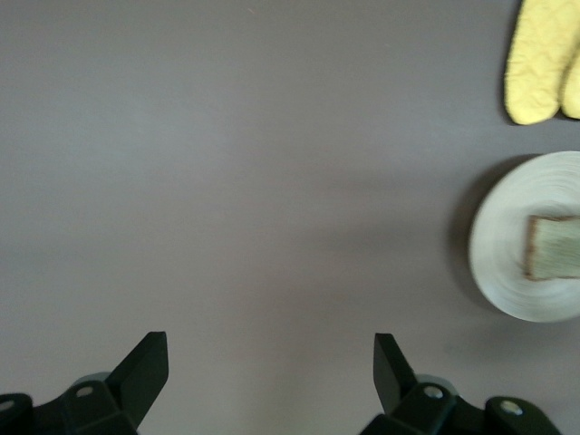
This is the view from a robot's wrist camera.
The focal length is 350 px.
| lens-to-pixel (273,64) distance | 55.2 centimetres |
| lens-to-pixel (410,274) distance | 63.5 centimetres |
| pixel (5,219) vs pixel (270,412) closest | Pixel (5,219) |
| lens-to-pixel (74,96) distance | 53.8 centimetres |
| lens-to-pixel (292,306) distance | 62.7 centimetres |
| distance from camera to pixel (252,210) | 58.9 centimetres |
